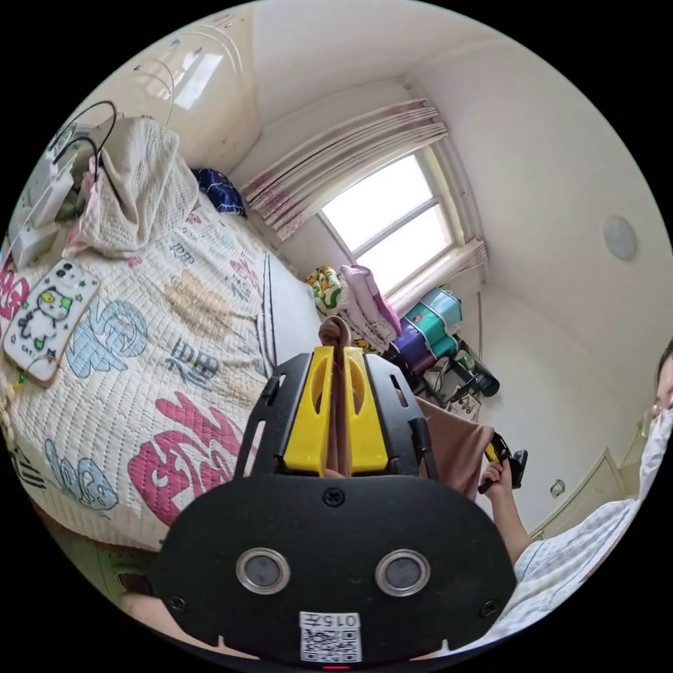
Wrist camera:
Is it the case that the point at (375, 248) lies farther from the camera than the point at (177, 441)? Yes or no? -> yes
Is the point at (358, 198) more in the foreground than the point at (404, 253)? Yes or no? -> yes
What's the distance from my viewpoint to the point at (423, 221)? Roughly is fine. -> approximately 2.7 metres
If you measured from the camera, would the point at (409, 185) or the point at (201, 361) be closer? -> the point at (201, 361)
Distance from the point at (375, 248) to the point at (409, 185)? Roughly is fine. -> approximately 1.2 metres
